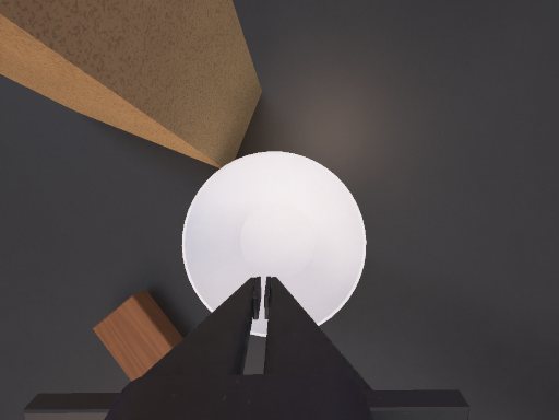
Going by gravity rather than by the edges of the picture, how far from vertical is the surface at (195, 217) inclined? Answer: 25 degrees.
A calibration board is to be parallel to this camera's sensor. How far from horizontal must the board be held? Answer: 5 degrees.
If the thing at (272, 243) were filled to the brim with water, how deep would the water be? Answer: 1.6 in.
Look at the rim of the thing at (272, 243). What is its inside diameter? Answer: 4.6 in.
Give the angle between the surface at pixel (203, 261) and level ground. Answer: 57 degrees.
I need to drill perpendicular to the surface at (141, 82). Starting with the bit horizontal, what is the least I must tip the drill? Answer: 0 degrees.
